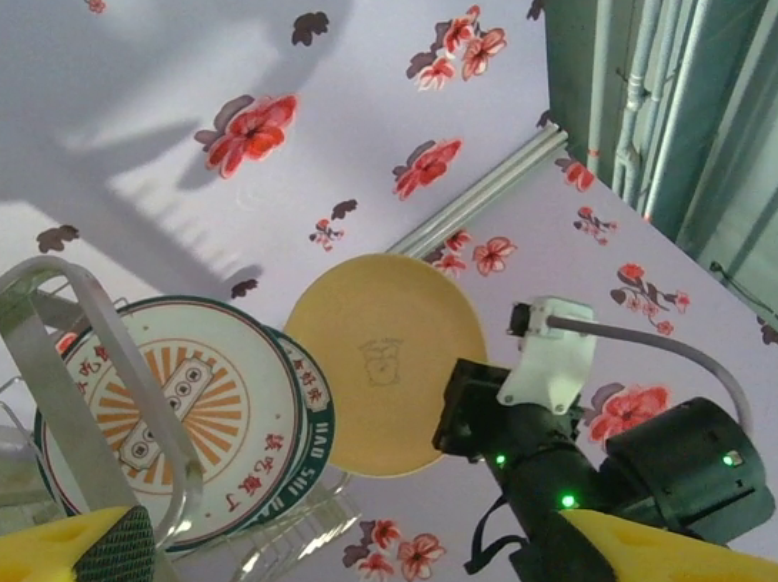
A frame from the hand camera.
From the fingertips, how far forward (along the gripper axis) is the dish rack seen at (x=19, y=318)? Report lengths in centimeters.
~25.1 centimeters
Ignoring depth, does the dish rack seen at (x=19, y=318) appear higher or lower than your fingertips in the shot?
higher
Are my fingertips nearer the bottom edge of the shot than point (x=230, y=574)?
no
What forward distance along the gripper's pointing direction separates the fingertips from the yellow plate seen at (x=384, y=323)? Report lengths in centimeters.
~38.2 centimeters
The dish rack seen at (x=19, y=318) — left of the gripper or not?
yes
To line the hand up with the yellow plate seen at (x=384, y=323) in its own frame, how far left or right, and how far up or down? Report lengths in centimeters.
3.1 centimeters to the right, then 17.5 centimeters down
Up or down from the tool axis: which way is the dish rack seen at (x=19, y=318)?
down
